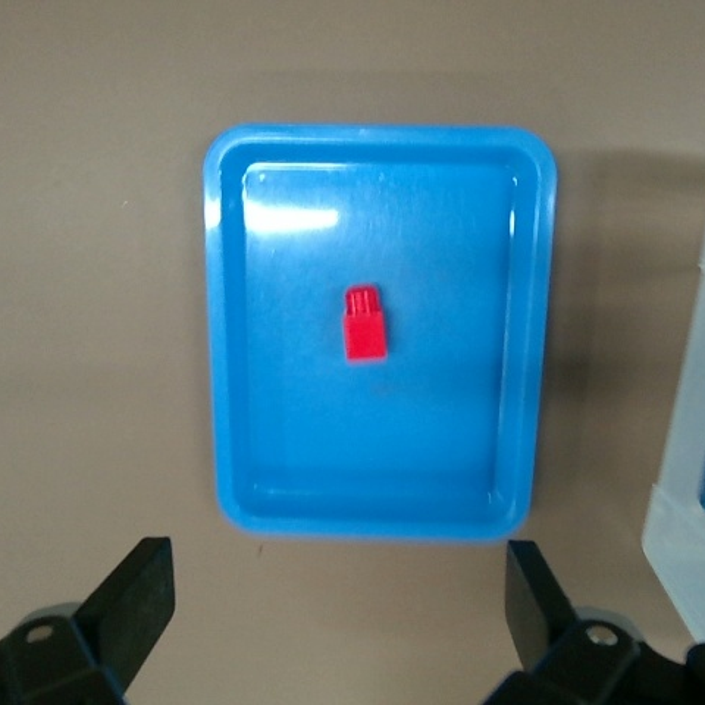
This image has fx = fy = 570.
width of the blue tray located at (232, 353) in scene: 26.7 cm
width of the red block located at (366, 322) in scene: 3.2 cm
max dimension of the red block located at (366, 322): 5.9 cm
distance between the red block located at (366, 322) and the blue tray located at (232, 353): 11.4 cm
